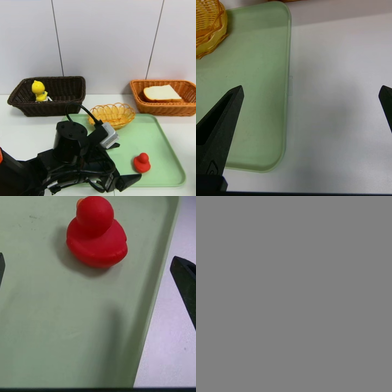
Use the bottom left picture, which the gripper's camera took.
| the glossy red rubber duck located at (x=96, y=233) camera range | 15.8cm |
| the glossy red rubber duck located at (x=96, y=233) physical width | 4.3cm |
